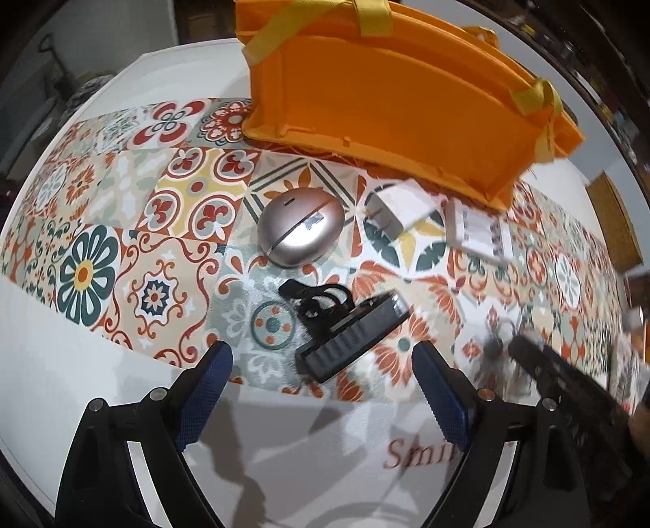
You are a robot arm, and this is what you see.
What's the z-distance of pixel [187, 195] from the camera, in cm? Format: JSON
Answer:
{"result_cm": 18.3}
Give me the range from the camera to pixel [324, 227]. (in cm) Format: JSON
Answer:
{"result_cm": 15.7}
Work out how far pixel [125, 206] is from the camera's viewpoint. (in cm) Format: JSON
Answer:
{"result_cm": 17.2}
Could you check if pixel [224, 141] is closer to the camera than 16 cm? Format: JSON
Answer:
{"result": false}
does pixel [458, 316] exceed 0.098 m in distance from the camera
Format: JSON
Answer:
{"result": true}
